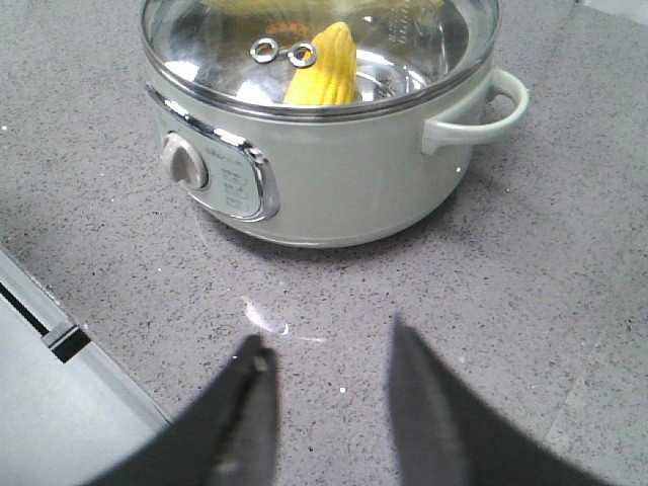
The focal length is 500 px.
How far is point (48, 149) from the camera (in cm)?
46.1
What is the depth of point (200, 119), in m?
0.297
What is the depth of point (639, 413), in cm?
30.1
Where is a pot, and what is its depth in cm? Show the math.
Pixel: (296, 171)
Edge pixels: (155, 123), (514, 123)
Apparent size = 514 - 155 = 359 px
True size ≈ 22.4 cm
Distance from the camera = focal length * true size / apparent size = 500 * 22.4 / 359 = 31.2 cm
